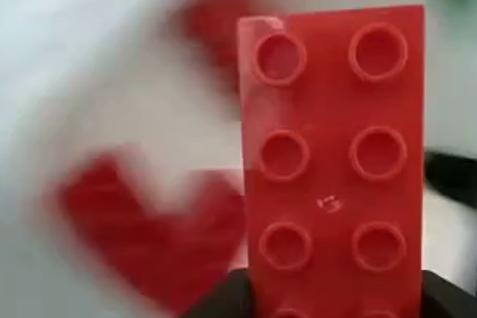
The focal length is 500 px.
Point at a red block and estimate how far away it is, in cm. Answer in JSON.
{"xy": [332, 62], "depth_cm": 8.5}
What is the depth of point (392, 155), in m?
0.086
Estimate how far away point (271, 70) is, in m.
0.087
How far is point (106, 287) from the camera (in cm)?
20.8
